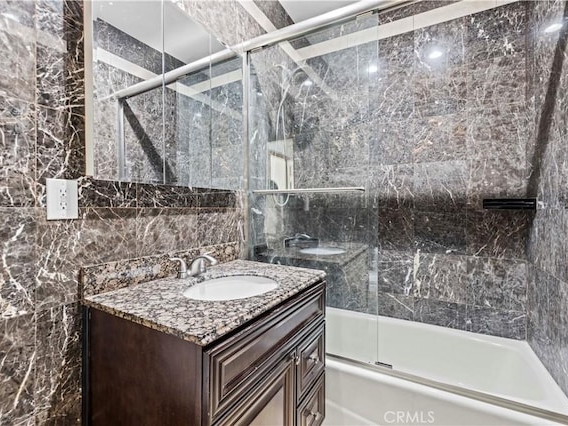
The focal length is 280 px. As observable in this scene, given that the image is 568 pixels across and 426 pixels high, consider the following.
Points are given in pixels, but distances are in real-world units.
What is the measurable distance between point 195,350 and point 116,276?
54 centimetres

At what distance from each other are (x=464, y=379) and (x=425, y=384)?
65cm

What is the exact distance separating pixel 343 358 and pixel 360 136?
1.40m

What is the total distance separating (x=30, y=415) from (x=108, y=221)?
61 centimetres

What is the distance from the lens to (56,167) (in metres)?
0.90

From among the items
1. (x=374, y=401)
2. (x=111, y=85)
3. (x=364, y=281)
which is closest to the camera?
(x=111, y=85)

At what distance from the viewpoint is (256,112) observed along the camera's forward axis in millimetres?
1922

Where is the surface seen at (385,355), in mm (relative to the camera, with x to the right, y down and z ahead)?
(687, 961, 1868)

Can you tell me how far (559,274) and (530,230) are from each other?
483mm

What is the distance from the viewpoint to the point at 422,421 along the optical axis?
1.33 metres

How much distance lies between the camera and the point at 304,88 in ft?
6.57

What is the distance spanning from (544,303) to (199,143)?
2.06 meters

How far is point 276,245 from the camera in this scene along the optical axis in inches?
75.0

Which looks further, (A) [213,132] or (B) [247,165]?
(B) [247,165]

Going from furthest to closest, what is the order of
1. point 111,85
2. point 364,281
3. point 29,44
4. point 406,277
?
point 406,277 > point 364,281 > point 111,85 > point 29,44

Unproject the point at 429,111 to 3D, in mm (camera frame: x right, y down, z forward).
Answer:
(1070, -746, 2025)

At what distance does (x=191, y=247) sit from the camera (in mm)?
1384

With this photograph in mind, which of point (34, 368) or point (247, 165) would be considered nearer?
point (34, 368)

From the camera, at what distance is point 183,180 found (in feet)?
4.29

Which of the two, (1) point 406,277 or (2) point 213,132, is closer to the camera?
(2) point 213,132

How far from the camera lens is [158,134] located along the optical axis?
46.9 inches

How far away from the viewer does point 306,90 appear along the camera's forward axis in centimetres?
200

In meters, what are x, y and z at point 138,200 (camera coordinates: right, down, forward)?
(-0.59, -0.05, 1.15)
